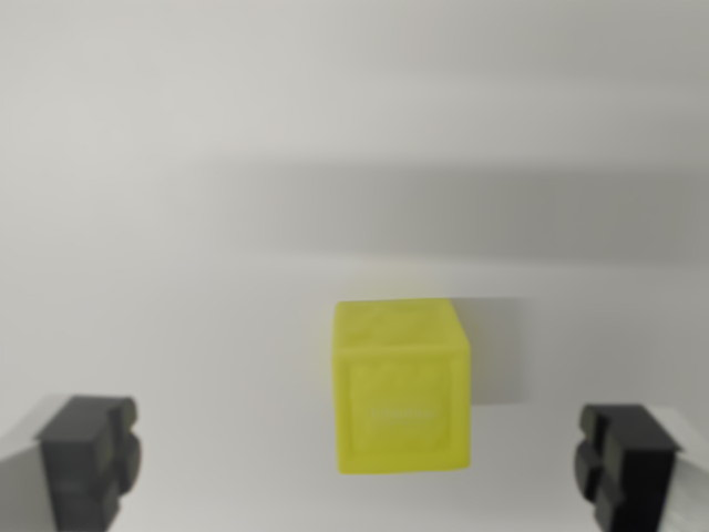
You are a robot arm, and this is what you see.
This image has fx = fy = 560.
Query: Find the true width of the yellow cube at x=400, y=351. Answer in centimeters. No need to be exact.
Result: 5cm.
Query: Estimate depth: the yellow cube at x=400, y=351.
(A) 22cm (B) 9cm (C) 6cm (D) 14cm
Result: (A)
